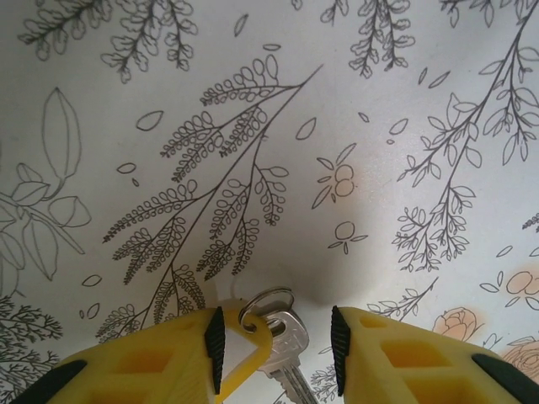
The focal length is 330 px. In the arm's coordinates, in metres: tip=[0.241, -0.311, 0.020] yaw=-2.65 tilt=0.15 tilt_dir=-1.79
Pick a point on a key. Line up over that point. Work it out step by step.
Key: pixel (286, 331)
Spot straight below the gripper: (276, 310)
Gap right in the image ≈ 0.003 m
Gap up in the image ≈ -0.009 m
Image right, in the arm's axes = (cos(yaw), sin(yaw)) = (cos(-2.65), sin(-2.65)) = (-0.882, -0.472)
Image up, in the arm's axes = (-sin(yaw), cos(yaw)) = (0.472, -0.882)
Move = gap right × image right + gap up × image up = 0.003 × (-0.882, -0.472) + (-0.009) × (0.472, -0.882) = (-0.007, 0.007) m
Target = tip + move = (0.241, -0.311) + (-0.007, 0.007) = (0.234, -0.304) m
Length of the move = √((-0.007)² + 0.007²) = 0.010 m
Lined up to begin with (within 0.02 m)? 0.010 < 0.02, so yes
